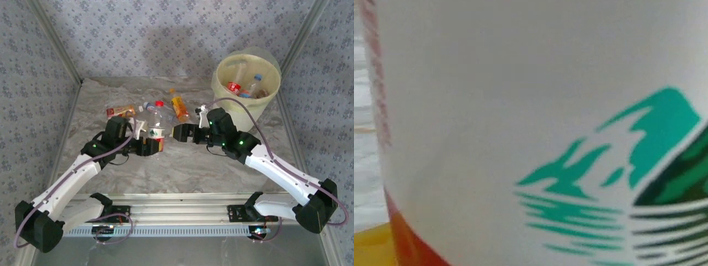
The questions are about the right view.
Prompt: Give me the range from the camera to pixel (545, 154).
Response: About 5.1 cm from the camera.

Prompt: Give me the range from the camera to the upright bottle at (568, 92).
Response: About 4.8 cm from the camera.

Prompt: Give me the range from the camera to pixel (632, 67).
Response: About 4.6 cm from the camera.

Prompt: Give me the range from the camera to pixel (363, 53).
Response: About 26.6 cm from the camera.

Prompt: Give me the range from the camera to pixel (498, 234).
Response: About 5.7 cm from the camera.

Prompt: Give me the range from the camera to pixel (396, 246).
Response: About 7.1 cm from the camera.

